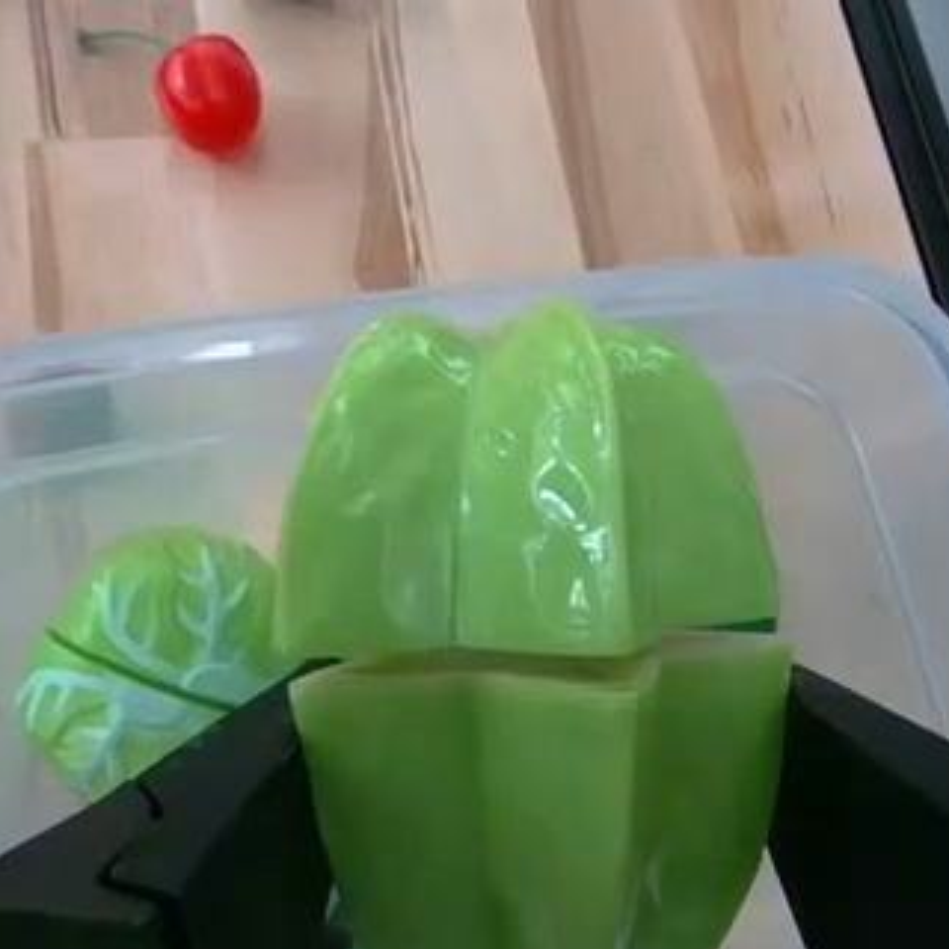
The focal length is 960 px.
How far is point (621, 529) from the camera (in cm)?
8.0
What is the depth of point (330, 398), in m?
0.093
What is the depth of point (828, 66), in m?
0.272
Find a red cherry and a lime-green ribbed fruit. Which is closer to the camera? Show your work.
Red cherry: at (206, 87), depth ~ 22.0 cm
Lime-green ribbed fruit: at (532, 535), depth ~ 8.2 cm
Depths: 8.2 < 22.0
Closer to the camera: lime-green ribbed fruit
